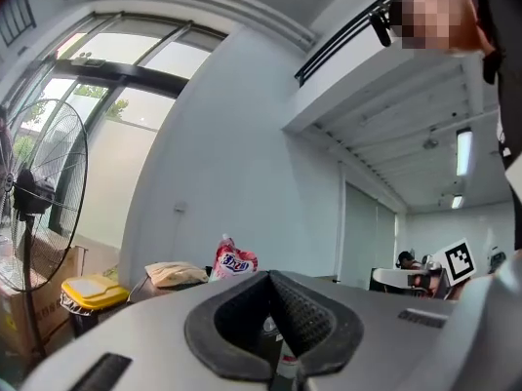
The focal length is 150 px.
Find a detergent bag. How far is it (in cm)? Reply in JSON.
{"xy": [235, 260], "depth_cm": 60.3}
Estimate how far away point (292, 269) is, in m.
1.46
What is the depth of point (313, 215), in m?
1.71
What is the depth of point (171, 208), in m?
1.01
